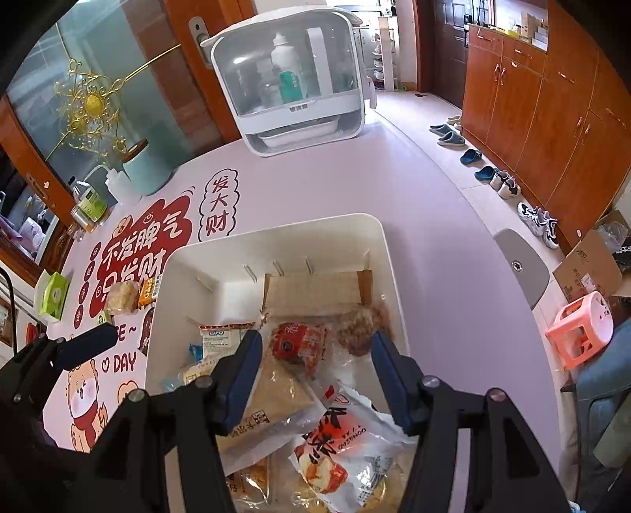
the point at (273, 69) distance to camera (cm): 32.0
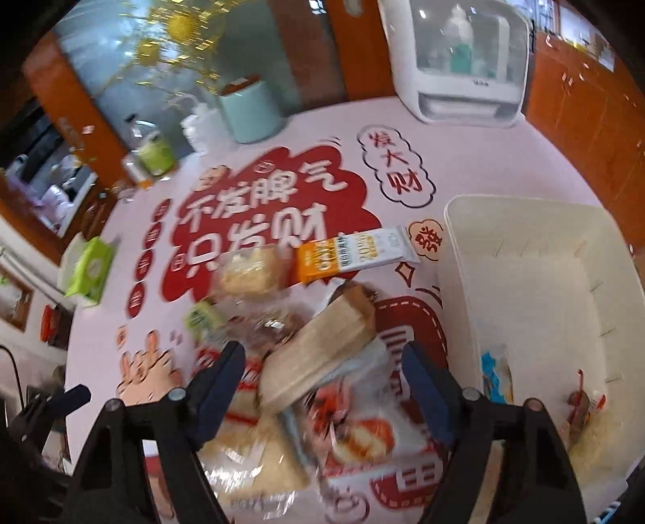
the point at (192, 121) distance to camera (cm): 38.5
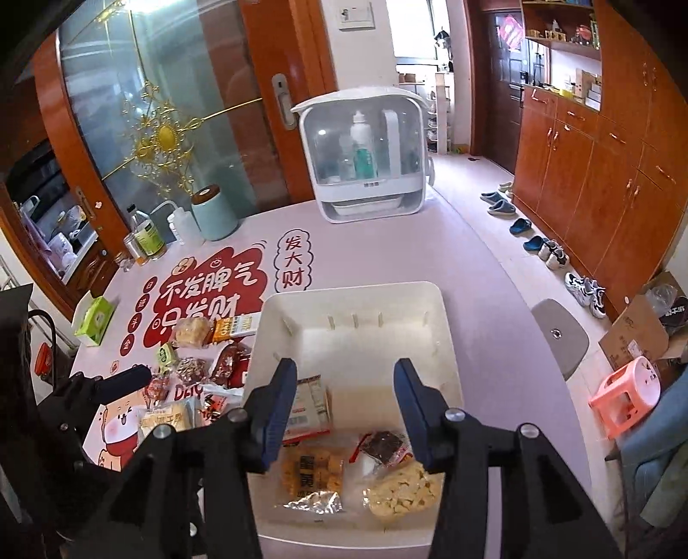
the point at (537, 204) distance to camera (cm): 149.9
